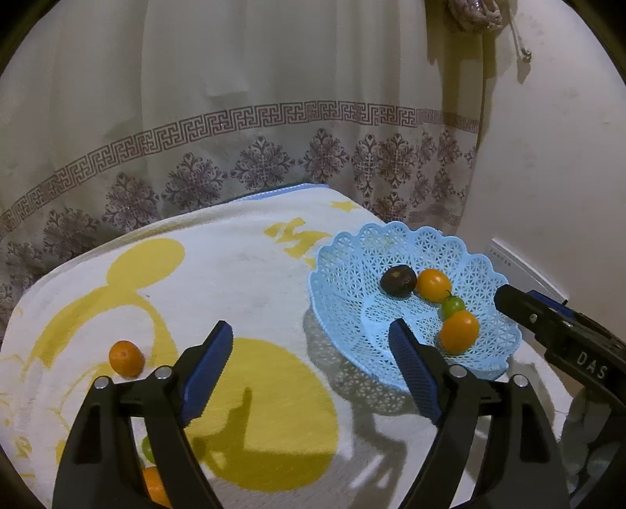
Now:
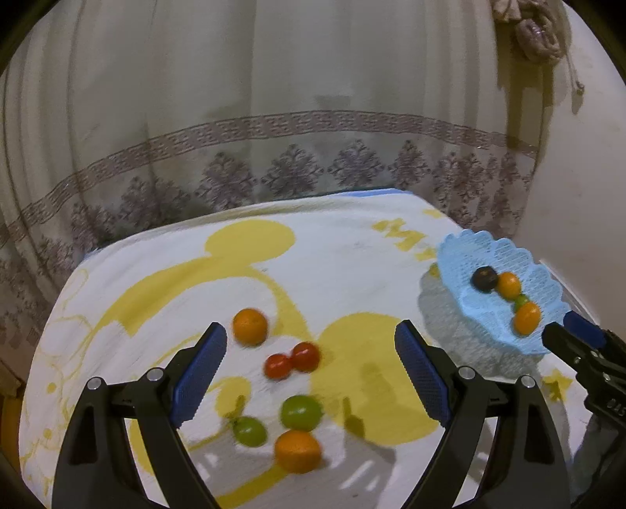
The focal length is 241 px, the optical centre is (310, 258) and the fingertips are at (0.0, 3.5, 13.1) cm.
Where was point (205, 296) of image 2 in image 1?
[98, 327]
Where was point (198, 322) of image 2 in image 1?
[94, 354]
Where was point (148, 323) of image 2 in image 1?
[60, 356]
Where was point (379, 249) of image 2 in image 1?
[264, 259]
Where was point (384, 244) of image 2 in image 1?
[273, 252]
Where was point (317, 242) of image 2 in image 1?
[203, 258]
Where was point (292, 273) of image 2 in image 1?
[172, 297]
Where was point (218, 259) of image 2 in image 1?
[114, 288]
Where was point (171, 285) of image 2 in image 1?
[76, 318]
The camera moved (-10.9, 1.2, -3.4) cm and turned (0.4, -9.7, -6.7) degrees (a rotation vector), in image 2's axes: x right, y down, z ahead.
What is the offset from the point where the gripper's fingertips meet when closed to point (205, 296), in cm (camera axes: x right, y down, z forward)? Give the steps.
Match in image 1: (98, 327)
Lens distortion: too large to triangulate
Depth by eye ≈ 29.5 cm
Right of the camera ≈ -13.9 cm
Down from the camera ≈ 5.0 cm
From the fingertips = (right, down, depth) − fingertips = (-13.9, 5.0, 29.5) − (0.0, 3.5, 13.1) = (-13.9, 1.5, 16.4) cm
If I closed now, would that point be between the fingertips? no
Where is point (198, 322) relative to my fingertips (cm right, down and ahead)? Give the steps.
Match in image 1: (94, 354)
Lens distortion: too large to triangulate
Depth by eye ≈ 26.4 cm
Right of the camera ≈ -13.6 cm
Down from the camera ≈ 7.8 cm
From the fingertips = (right, down, depth) − fingertips = (-13.6, 7.8, 26.4) − (0.0, 3.5, 13.1) = (-13.6, 4.3, 13.3) cm
If I closed now, would that point be between the fingertips? no
